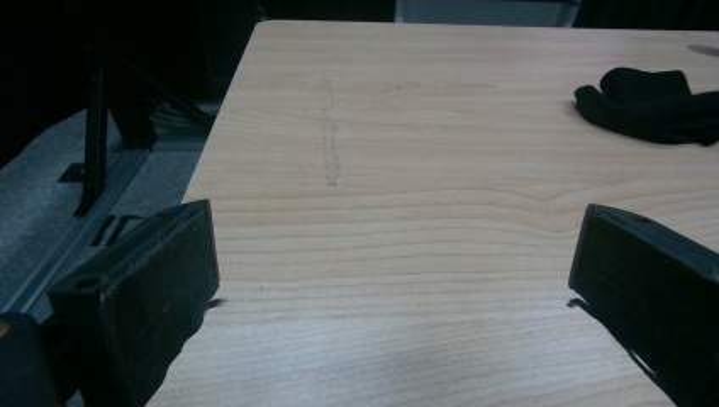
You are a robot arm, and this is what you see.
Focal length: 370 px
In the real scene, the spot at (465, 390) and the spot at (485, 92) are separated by 0.27 m, point to point.
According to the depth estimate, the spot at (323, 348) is 0.14 m from the camera.
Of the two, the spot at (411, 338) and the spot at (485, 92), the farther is the spot at (485, 92).
